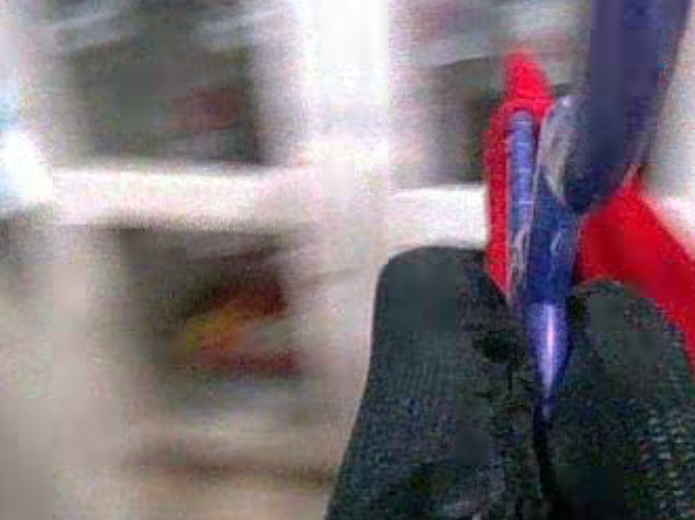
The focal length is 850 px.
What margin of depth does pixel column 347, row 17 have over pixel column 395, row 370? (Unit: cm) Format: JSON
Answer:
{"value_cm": 66.4}
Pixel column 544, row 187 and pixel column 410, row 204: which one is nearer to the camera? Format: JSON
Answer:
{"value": "pixel column 544, row 187"}
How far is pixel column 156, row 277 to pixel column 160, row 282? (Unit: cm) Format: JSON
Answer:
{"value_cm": 0.7}
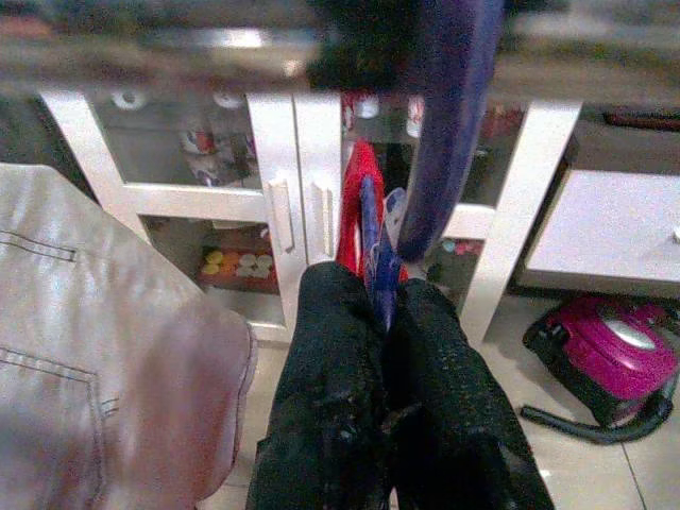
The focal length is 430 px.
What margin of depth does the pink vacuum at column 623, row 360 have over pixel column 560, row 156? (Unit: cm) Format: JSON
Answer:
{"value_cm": 18.8}
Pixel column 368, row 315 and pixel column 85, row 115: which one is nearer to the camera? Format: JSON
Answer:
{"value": "pixel column 368, row 315"}
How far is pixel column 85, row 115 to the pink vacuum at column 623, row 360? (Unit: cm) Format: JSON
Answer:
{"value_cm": 98.1}
